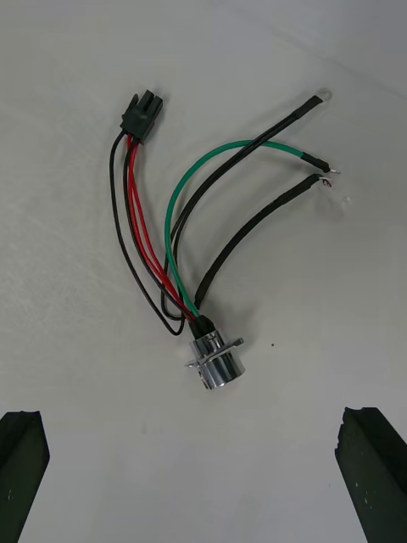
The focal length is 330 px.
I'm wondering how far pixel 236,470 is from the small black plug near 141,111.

0.235 metres

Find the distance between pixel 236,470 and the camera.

0.229 metres

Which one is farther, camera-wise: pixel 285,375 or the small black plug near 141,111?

Pixel 285,375

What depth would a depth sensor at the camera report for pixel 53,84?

0.174 metres

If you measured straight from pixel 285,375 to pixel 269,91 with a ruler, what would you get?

0.170 metres

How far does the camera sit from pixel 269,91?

0.179 metres

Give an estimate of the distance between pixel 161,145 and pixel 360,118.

0.112 metres

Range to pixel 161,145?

0.182 metres

